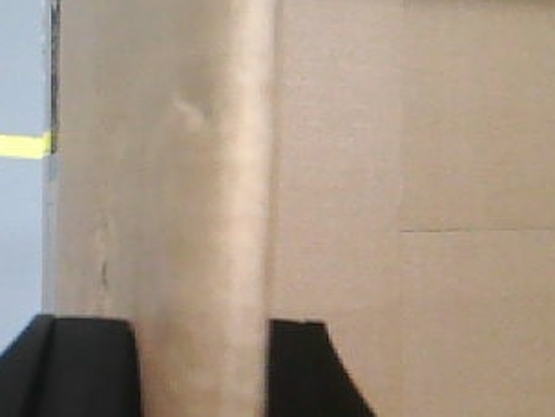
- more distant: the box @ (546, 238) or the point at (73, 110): the box @ (546, 238)
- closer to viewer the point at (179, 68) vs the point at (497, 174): the point at (179, 68)
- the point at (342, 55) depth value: 13.8in
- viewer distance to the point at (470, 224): 14.3in
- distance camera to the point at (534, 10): 14.6in
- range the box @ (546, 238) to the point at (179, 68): 11.8in
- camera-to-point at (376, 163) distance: 14.1in
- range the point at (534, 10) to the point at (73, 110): 9.4in
